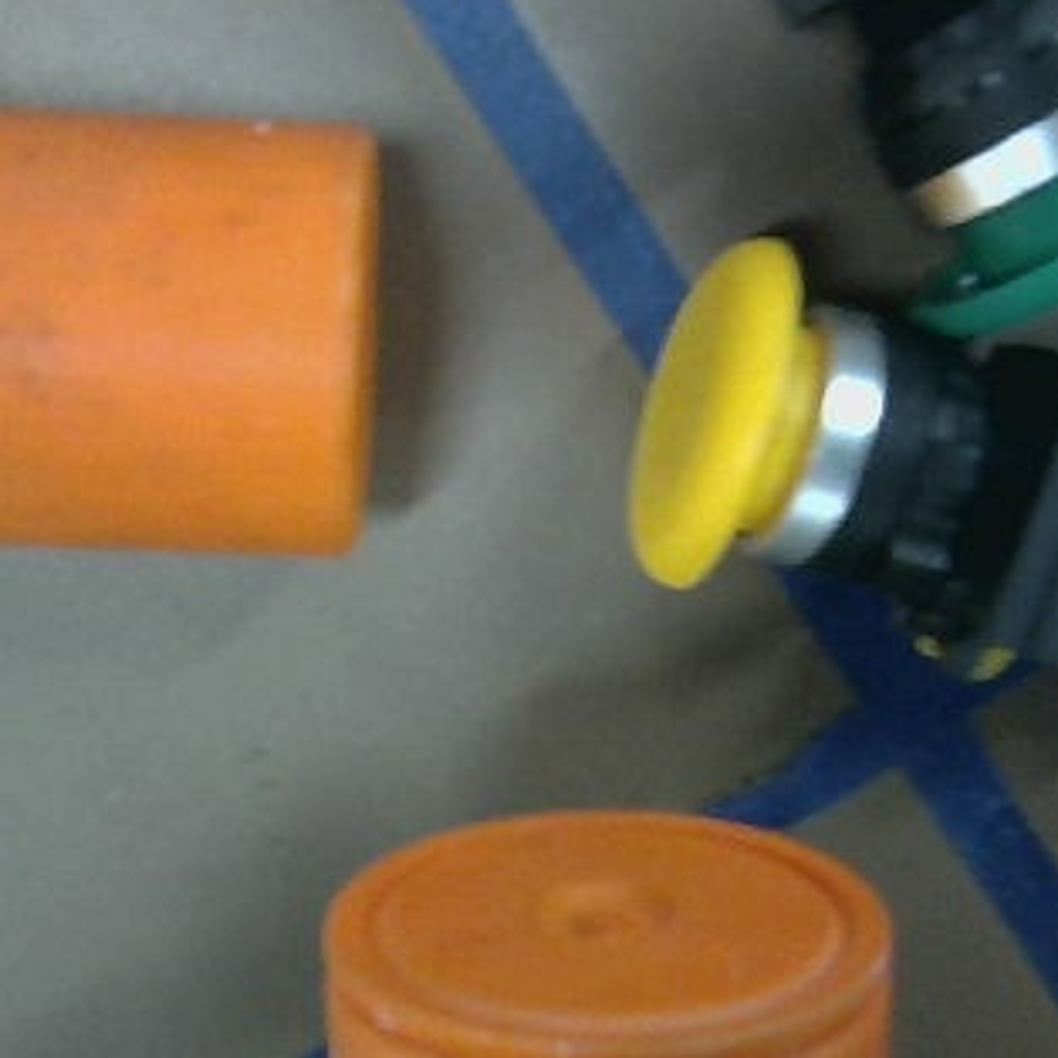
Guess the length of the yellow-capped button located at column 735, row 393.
4.1 centimetres
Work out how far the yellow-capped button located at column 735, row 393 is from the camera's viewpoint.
17.4 centimetres
